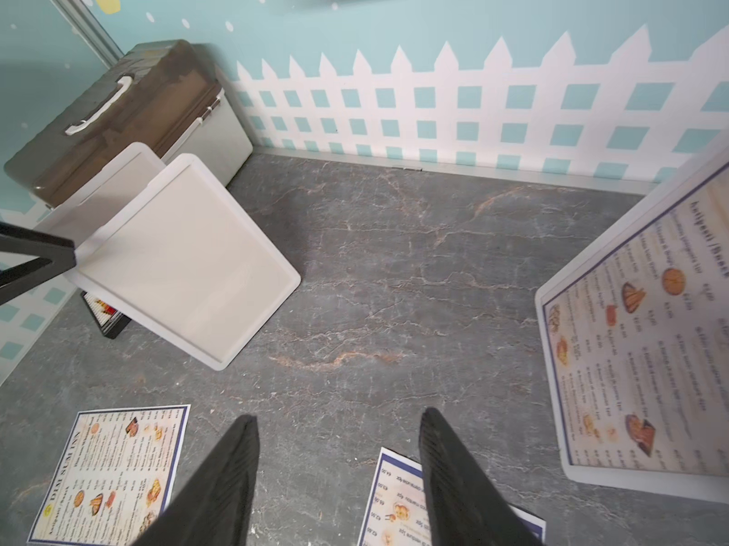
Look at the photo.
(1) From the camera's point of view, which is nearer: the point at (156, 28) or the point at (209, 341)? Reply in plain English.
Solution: The point at (209, 341), it seems.
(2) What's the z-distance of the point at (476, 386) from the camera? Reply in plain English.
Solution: 34.5 cm.
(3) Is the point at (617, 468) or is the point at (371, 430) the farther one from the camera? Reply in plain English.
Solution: The point at (371, 430) is more distant.
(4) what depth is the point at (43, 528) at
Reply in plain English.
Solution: The camera is 36.6 cm from the point at (43, 528).
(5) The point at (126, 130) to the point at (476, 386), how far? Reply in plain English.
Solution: Estimated: 58.5 cm.
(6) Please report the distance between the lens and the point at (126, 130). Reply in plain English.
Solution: The camera is 43.0 cm from the point at (126, 130).
